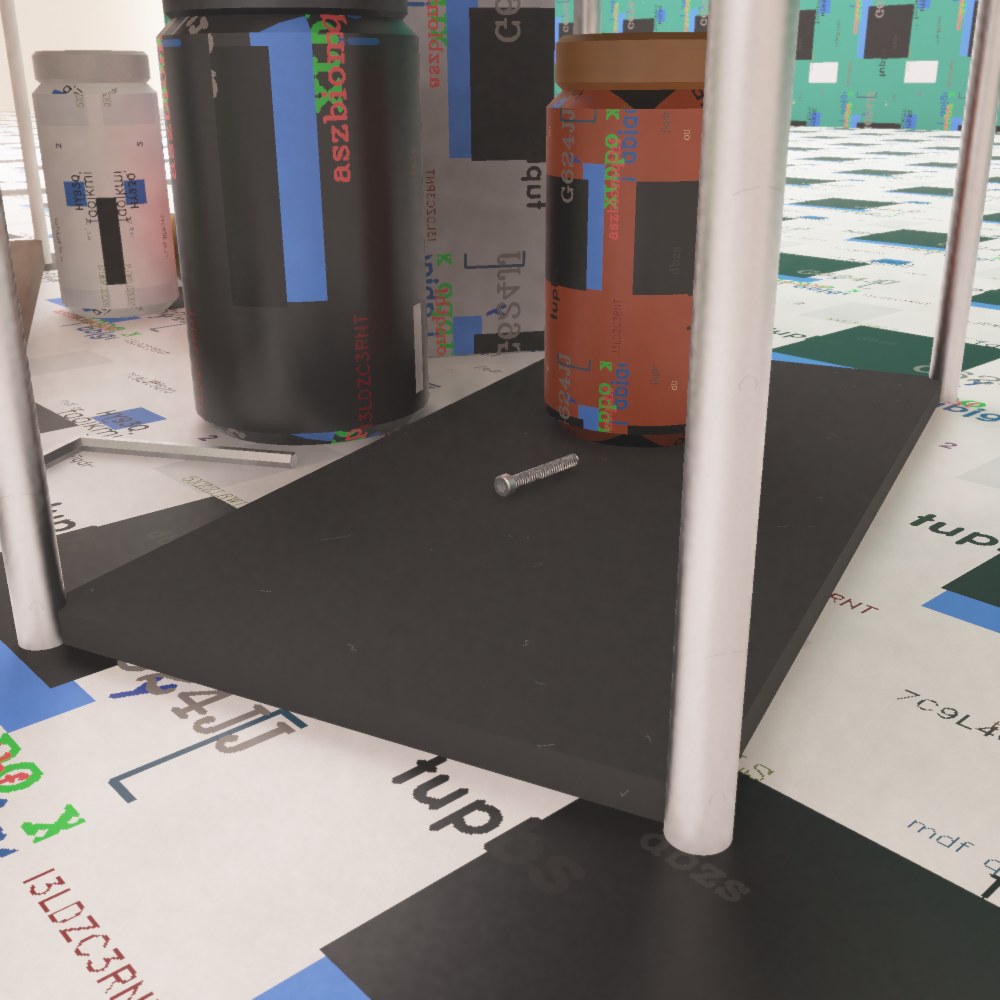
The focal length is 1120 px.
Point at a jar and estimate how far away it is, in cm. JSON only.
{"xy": [105, 181], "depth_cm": 56.3}
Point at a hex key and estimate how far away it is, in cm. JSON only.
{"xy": [168, 451], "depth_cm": 37.0}
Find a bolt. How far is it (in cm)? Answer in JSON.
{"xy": [536, 474], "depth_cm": 31.9}
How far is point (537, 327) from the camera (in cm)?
50.9
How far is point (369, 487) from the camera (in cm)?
32.1
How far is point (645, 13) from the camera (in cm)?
304.3
